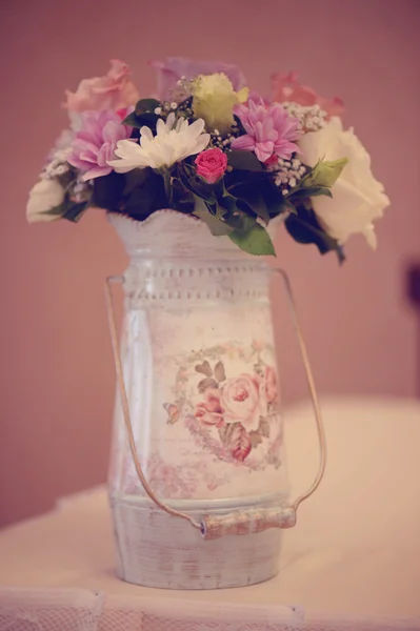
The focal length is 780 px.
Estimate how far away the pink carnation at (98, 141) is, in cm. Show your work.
Edges: (113, 113), (82, 179)
Real size ≈ 6.8 cm
Size in the image = √((113 - 82)² + (179 - 113)²) = 73 px
Distance = focal length · real size / size in the image = 780 · 6.8 / 73 = 72.7 cm
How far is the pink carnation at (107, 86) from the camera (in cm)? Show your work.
Edges: (66, 108), (129, 67)
Real size ≈ 7.6 cm
Size in the image = √((129 - 66)² + (108 - 67)²) = 75 px
Distance = focal length · real size / size in the image = 780 · 7.6 / 75 = 79.0 cm
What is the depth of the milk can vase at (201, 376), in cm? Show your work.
Edges: (192, 216), (196, 588)
Real size ≈ 35.4 cm
Size in the image = √((196 - 192)² + (588 - 216)²) = 372 px
Distance = focal length · real size / size in the image = 780 · 35.4 / 372 = 74.2 cm
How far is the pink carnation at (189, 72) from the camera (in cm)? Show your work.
Edges: (156, 84), (241, 72)
Real size ≈ 8.7 cm
Size in the image = √((241 - 156)² + (84 - 72)²) = 86 px
Distance = focal length · real size / size in the image = 780 · 8.7 / 86 = 78.9 cm
